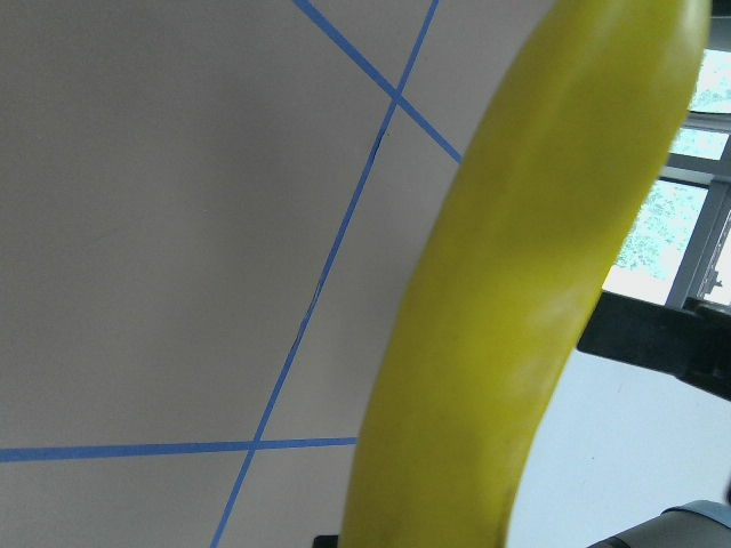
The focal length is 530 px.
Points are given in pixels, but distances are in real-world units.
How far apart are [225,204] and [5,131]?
16.6 centimetres

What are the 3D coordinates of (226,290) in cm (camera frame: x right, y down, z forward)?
(-12.3, 1.3, 47.1)

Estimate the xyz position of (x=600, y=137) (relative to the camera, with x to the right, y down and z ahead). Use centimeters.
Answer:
(4.5, -2.6, 10.1)

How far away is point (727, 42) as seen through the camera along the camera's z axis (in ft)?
3.484

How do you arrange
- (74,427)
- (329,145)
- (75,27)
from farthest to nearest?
(329,145) → (74,427) → (75,27)

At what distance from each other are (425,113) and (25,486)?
20.40 inches

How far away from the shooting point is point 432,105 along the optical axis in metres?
0.615

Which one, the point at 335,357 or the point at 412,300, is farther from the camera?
the point at 335,357

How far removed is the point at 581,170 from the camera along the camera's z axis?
10.2cm

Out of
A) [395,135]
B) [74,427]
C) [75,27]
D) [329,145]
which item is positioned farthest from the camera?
[395,135]

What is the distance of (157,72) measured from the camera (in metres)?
0.367

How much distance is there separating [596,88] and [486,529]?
0.323ft

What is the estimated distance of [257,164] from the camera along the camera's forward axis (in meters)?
0.455

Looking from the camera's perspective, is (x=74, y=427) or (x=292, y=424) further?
(x=292, y=424)

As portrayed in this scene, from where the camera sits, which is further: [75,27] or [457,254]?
[75,27]

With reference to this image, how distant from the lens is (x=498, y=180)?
0.342 feet

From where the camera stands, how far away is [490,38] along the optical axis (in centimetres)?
66.3

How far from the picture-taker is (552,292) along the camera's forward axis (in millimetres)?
110

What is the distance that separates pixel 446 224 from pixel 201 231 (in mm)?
356

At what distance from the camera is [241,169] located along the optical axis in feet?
1.459

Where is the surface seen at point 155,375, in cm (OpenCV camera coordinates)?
(-17.5, 8.3, 44.3)

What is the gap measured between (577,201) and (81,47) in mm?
337

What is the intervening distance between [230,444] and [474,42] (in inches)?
21.16
